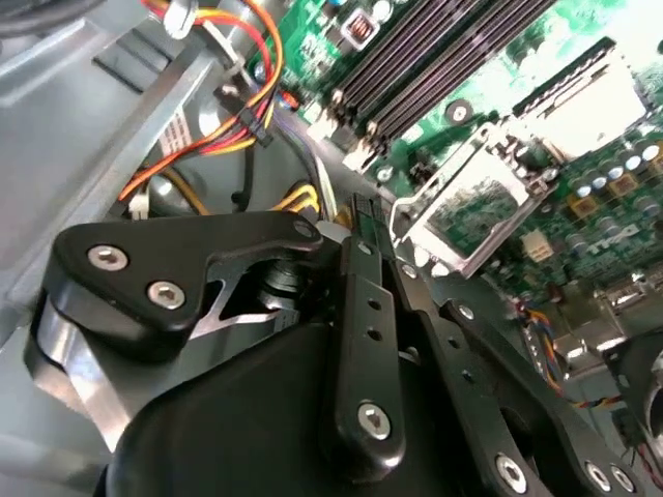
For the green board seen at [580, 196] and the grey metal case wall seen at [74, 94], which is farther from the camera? the green board
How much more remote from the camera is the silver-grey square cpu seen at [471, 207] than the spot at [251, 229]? 0.109 metres
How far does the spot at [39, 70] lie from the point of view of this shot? 0.100 metres
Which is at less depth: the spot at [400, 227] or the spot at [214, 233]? the spot at [214, 233]
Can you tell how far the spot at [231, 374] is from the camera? 0.067 metres
